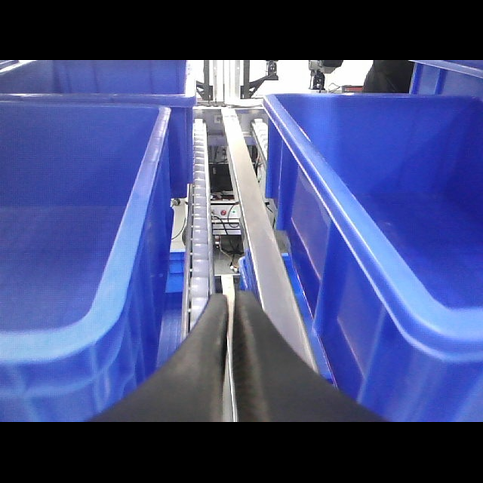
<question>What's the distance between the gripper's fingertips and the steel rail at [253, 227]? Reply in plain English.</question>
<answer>Distance is 36.1 cm.</answer>
